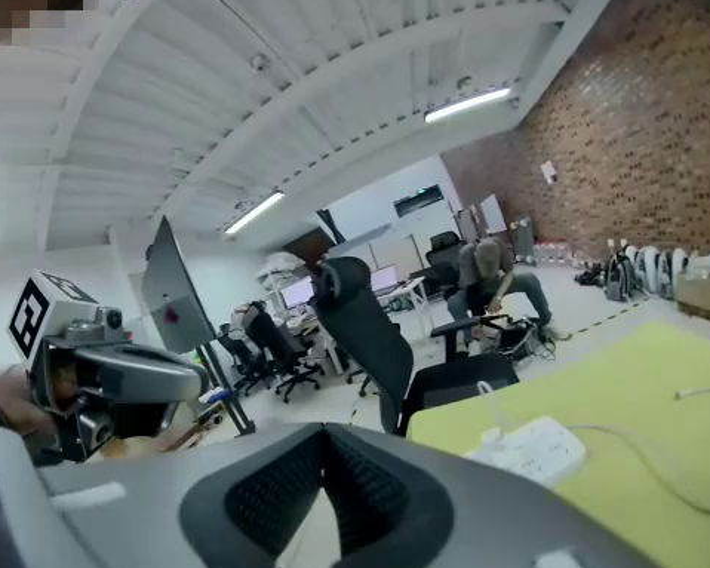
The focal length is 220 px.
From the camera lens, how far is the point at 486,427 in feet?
0.978

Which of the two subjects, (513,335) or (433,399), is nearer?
(433,399)

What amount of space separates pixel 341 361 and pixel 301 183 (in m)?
2.877

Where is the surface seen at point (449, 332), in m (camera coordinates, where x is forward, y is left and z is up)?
(1.052, -0.469, -0.230)

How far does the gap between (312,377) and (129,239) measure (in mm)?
3093

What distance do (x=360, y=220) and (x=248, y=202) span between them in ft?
14.657

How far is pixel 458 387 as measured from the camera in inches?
22.60

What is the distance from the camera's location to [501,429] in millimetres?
282

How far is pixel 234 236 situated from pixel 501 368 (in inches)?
190.54

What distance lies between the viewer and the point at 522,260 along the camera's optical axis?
4.311 meters

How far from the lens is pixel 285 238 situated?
5.000 metres

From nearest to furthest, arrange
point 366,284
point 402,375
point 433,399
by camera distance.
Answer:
point 433,399
point 402,375
point 366,284

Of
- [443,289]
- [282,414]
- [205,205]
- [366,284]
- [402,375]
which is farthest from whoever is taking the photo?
[205,205]

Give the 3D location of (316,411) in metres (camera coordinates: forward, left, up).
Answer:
(1.835, 0.339, -1.174)

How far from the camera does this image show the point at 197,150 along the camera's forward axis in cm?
190.6

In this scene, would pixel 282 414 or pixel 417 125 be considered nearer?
pixel 282 414

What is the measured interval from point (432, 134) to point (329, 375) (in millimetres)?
3989

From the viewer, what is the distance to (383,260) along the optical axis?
488.8cm

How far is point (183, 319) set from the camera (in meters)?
1.104

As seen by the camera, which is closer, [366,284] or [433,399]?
[433,399]

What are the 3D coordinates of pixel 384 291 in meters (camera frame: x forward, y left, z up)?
(2.416, -0.320, -0.077)

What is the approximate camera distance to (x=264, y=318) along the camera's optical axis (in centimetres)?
217.2

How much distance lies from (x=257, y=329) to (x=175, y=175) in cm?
206.2
